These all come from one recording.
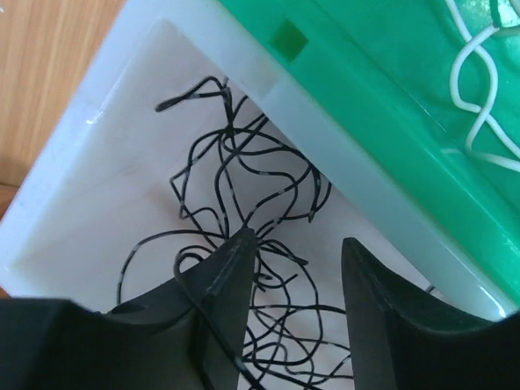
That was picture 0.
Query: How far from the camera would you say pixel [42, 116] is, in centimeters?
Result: 20.9 centimetres
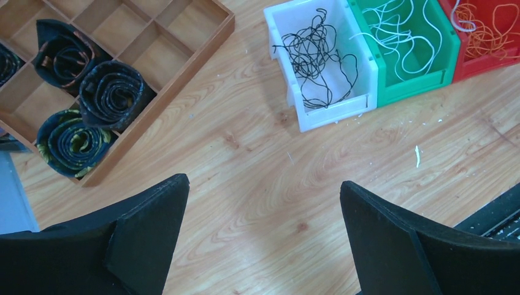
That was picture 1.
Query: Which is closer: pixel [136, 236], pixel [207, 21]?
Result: pixel [136, 236]
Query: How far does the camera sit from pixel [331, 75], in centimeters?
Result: 43.3 centimetres
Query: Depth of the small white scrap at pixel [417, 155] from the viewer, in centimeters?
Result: 40.5 centimetres
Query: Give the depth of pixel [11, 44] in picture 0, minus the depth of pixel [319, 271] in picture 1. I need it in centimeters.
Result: -17.4 centimetres
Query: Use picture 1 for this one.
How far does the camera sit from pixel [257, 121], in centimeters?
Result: 42.7 centimetres
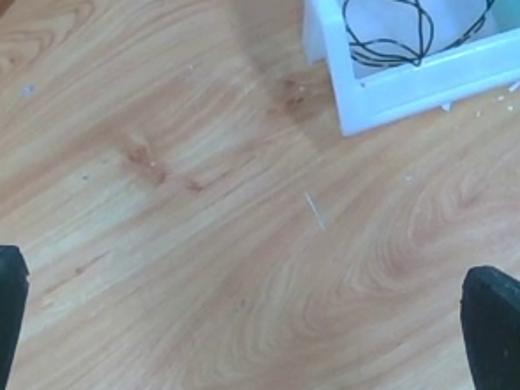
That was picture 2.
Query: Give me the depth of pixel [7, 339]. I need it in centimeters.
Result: 14.3 centimetres
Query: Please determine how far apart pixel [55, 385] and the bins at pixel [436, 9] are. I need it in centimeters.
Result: 29.1 centimetres
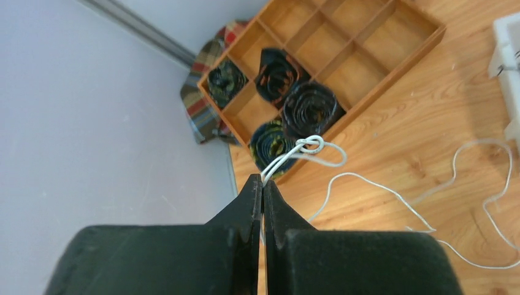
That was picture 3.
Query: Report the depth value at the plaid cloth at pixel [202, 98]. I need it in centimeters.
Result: 55.8 centimetres
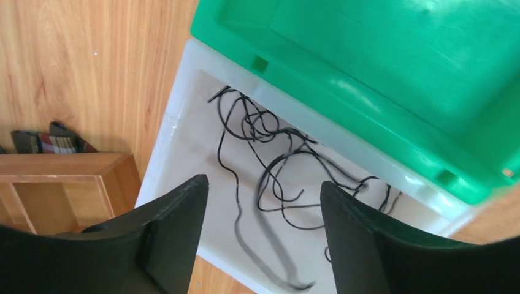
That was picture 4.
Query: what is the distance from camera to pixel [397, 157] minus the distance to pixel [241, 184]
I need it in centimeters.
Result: -11.9 centimetres
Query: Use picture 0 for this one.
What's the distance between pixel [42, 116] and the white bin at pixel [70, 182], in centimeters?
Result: 11.4 centimetres
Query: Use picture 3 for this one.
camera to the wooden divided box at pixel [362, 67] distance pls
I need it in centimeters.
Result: 44.6 centimetres
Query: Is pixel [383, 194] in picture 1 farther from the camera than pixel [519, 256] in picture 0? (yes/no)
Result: yes
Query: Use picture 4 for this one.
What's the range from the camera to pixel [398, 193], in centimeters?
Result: 19.0 centimetres
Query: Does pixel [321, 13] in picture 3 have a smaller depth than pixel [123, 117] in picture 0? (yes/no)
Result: no
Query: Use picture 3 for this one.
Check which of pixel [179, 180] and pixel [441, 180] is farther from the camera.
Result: pixel [179, 180]
